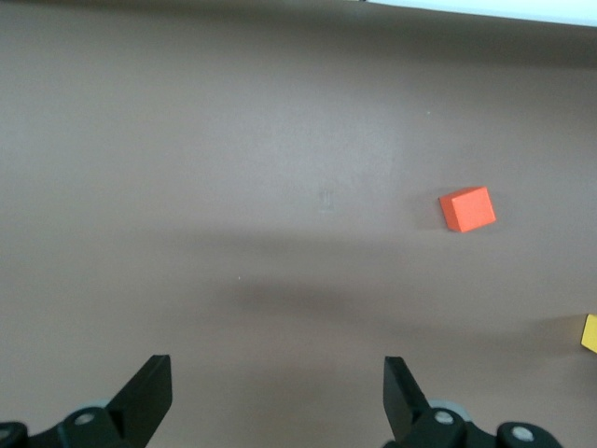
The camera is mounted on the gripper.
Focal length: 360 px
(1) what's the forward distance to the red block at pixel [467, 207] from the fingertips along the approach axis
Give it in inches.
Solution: 12.9 inches
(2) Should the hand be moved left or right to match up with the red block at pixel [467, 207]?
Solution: right
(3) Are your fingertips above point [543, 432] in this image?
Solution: yes
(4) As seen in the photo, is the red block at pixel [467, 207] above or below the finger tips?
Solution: above
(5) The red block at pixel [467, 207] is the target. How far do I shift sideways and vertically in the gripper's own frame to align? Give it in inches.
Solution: right by 9.2 inches; up by 2.4 inches
